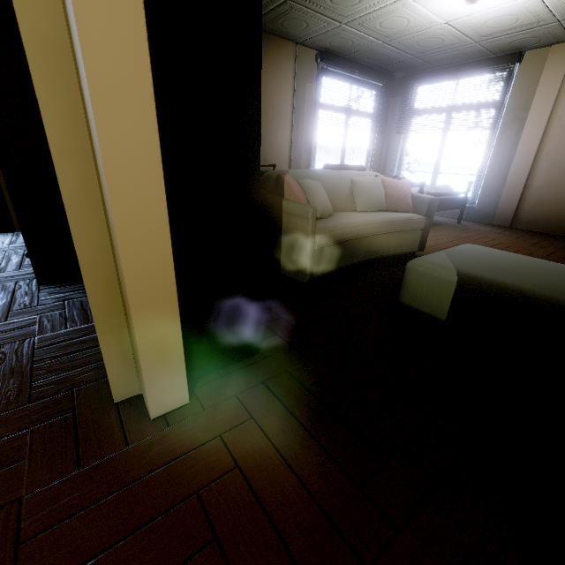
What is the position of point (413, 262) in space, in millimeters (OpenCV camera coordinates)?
(895, -136, 1929)

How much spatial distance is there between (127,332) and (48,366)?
610mm

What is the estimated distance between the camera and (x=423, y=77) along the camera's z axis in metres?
5.77

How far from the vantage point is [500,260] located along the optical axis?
1.96 meters

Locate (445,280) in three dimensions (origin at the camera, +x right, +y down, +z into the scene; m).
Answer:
(1.01, -0.01, 1.76)

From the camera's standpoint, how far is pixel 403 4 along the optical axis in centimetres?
351

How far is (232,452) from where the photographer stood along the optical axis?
3.28 feet

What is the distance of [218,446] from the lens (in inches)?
40.2

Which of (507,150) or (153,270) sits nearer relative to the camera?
(153,270)

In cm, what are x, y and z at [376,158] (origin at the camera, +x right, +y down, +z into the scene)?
(232, -306, 698)

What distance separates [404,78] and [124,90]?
727cm

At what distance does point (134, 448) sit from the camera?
3.27ft

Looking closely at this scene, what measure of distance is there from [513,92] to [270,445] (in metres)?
6.83

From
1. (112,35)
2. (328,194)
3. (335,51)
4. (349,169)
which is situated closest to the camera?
(112,35)

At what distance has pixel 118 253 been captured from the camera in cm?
86

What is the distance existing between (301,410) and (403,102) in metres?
7.18

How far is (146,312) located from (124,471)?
522 millimetres

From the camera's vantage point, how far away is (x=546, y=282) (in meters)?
1.62

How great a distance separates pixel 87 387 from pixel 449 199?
567cm

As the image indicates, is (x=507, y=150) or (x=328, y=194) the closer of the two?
(x=328, y=194)

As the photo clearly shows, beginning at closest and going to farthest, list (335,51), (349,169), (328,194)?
(328,194) < (335,51) < (349,169)

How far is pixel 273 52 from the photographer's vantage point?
463 cm

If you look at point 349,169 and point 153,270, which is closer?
point 153,270
